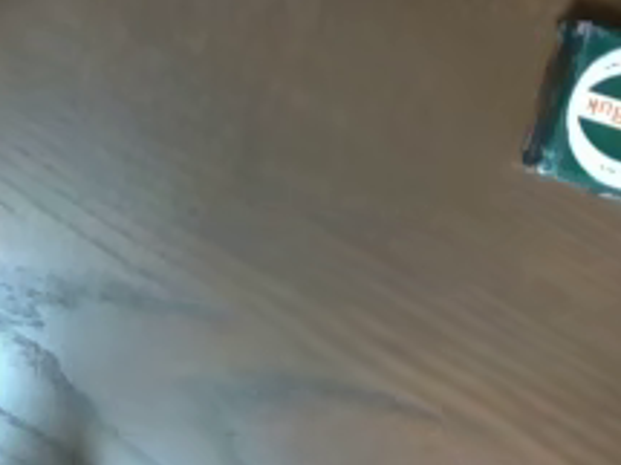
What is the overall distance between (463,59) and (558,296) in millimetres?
109

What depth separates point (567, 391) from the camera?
416mm

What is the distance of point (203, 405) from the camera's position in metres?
0.40

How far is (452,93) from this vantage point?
1.263 feet

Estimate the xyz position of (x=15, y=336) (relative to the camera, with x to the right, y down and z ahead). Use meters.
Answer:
(-0.120, 0.042, 0.379)

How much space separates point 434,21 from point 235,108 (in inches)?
3.47

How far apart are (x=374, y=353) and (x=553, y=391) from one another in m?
0.08

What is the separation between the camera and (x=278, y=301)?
0.39 meters

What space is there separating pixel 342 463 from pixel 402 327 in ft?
0.21

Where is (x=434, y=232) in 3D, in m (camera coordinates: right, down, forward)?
(0.051, -0.001, 0.395)

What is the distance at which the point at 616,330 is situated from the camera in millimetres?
414

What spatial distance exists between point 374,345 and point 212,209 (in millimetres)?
89

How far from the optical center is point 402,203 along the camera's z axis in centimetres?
39.1

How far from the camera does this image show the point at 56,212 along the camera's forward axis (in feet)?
1.22

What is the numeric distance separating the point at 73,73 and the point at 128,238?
69 millimetres

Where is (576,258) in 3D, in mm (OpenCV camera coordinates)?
(112, 10, 405)

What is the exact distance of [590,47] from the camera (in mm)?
366

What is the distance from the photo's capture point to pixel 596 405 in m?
0.42
